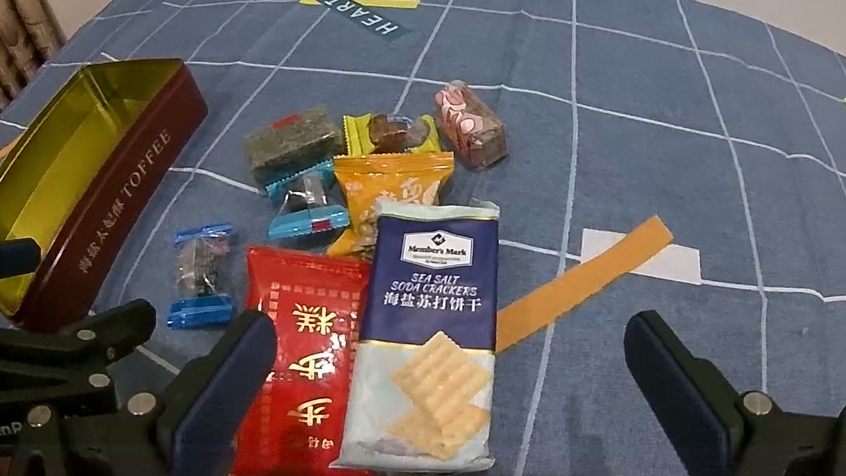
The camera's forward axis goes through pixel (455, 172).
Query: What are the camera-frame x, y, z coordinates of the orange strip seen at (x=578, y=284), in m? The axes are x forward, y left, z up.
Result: [0.207, -0.066, -0.050]
